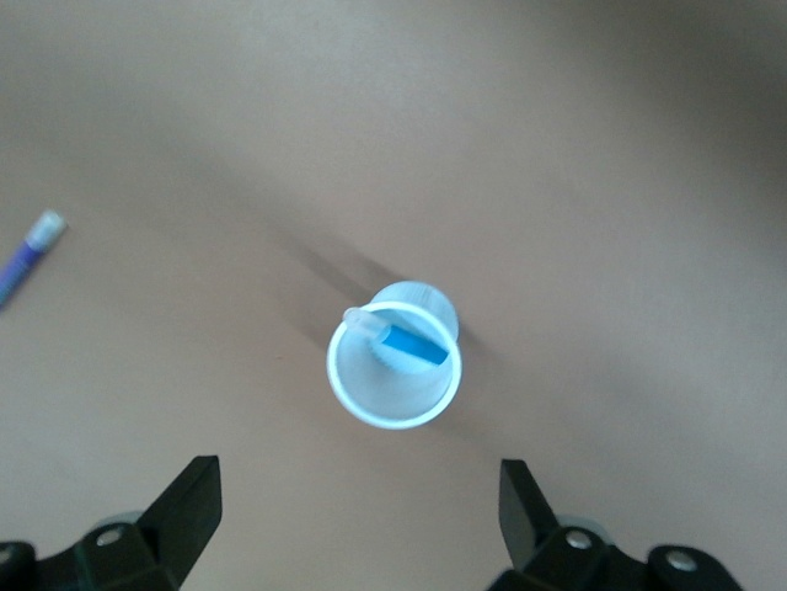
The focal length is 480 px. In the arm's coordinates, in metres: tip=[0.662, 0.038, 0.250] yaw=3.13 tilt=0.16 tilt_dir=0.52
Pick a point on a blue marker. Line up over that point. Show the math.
Blue marker: pixel (44, 233)
Spot straight below the gripper: (418, 317)
Offset right in the picture ≈ -0.344 m
Offset up in the picture ≈ 0.068 m
Picture right, in the arm's axes = (cos(yaw), sin(yaw)) = (cos(3.13), sin(3.13)) = (-1.000, 0.012)
Picture up, in the arm's axes = (-sin(yaw), cos(yaw)) = (-0.012, -1.000)
Move = offset right · picture right + offset up · picture up = -0.344 · (-1.000, 0.012) + 0.068 · (-0.012, -1.000) = (0.343, -0.072) m
Goal = tip + move = (0.662, 0.038) + (0.343, -0.072) = (1.005, -0.034) m
Length of the move = √(0.343² + (-0.072)²) = 0.350 m
Already lined up (within 0.02 m)? 0.350 ≥ 0.02, so no
